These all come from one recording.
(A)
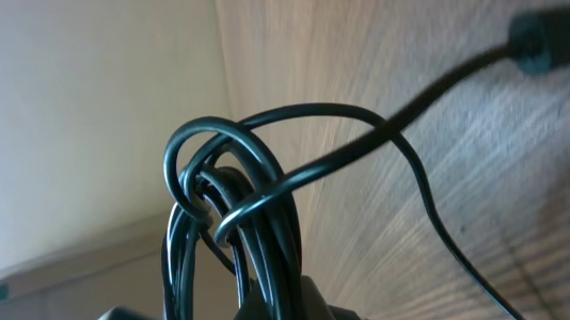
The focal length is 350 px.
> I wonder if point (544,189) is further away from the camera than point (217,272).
no
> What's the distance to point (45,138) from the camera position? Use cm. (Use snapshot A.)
about 64.9 centimetres
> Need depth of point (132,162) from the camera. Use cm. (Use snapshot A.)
about 79.6 centimetres
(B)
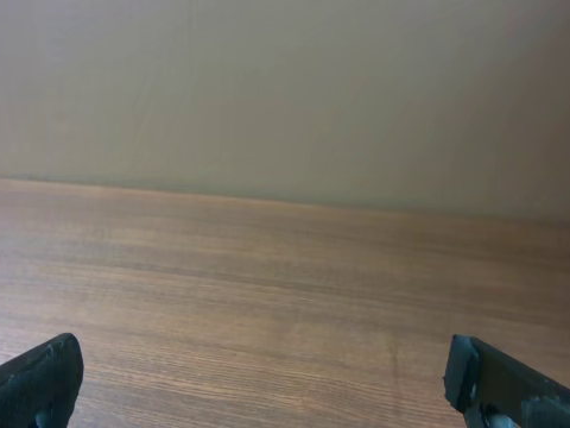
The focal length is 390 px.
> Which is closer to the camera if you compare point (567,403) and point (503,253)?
point (567,403)
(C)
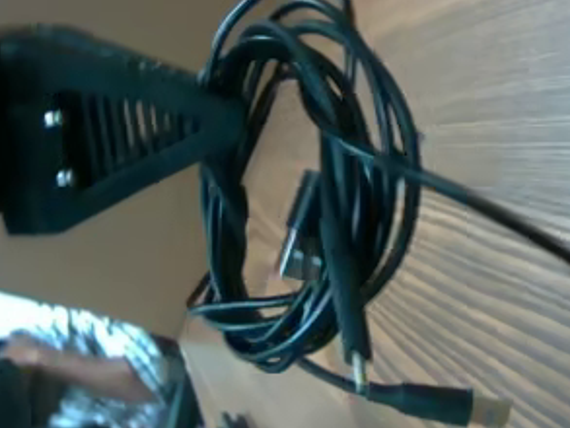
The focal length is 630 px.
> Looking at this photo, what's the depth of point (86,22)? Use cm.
about 89.1 centimetres
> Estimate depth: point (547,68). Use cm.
about 29.3 centimetres
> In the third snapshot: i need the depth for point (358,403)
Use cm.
about 37.7 centimetres
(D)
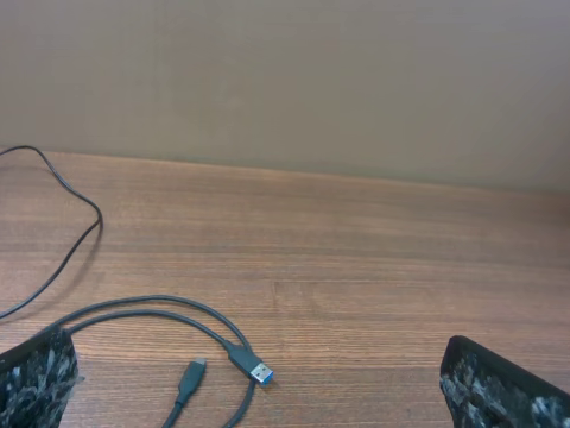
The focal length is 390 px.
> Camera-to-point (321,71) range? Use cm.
about 57.5 centimetres
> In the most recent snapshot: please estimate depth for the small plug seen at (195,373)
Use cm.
about 27.8 centimetres
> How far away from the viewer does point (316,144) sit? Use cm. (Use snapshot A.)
about 31.6 centimetres
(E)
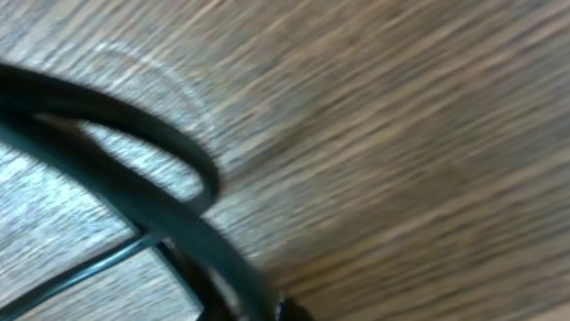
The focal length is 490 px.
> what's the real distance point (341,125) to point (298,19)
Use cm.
about 1.9 centimetres
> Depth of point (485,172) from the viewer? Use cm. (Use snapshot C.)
about 31.9 centimetres
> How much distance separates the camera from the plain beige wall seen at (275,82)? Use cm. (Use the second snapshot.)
about 56.9 centimetres
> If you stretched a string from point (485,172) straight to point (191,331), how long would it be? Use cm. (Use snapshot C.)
about 64.2 centimetres
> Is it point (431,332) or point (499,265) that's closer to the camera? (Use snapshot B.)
point (431,332)
